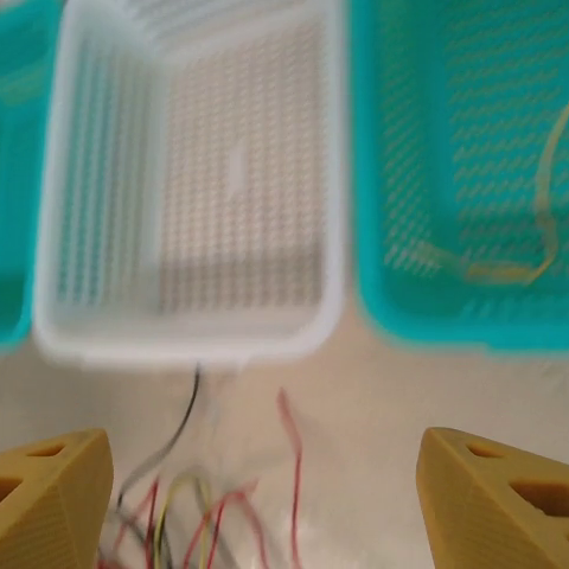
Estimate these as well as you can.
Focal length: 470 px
To line up with the white basket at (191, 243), the gripper must shift left.
Measured along the approach axis, the fingertips are short of the white basket by 341 mm.
